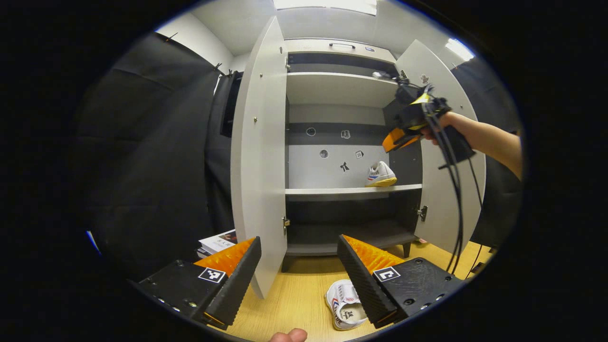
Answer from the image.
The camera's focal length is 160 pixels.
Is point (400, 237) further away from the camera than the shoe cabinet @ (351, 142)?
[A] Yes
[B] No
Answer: B
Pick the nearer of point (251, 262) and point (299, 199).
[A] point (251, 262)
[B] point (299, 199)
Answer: A
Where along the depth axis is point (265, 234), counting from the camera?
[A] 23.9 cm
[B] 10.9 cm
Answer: A
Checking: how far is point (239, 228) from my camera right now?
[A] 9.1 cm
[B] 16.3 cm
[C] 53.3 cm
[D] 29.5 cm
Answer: B
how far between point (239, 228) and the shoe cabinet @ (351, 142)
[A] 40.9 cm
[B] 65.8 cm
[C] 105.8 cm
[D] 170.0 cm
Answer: B
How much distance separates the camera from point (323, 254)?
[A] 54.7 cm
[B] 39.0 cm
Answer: B
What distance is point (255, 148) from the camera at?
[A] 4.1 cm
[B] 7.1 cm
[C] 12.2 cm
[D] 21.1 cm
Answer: D
